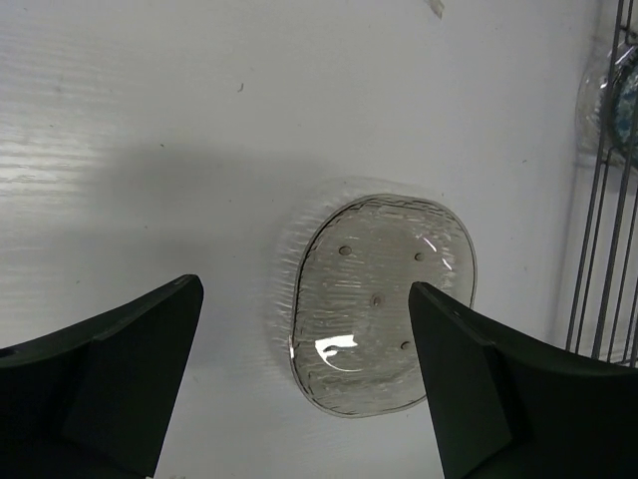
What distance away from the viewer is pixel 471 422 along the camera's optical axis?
0.09 meters

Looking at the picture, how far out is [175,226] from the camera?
202mm

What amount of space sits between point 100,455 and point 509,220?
31.7 cm

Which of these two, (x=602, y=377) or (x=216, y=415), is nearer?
(x=602, y=377)

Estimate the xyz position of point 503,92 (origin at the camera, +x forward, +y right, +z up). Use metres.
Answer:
(0.297, 0.141, 0.115)

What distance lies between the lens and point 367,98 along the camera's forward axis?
0.24 m

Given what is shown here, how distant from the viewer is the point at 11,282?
0.17 m

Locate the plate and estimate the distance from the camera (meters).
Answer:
(384, 300), 0.270 meters

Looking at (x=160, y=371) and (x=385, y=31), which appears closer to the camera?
(x=160, y=371)

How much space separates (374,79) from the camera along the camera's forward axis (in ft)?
0.80

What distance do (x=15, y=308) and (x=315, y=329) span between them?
0.15m

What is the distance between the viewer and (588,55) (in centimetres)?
33.7

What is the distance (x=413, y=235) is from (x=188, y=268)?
15.1 centimetres

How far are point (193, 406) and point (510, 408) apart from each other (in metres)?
0.19

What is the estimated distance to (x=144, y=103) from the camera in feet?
0.62

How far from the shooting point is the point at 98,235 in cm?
18.6

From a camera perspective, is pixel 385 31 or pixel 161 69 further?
pixel 385 31

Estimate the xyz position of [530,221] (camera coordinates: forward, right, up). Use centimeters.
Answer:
(33.1, 18.0, 1.9)
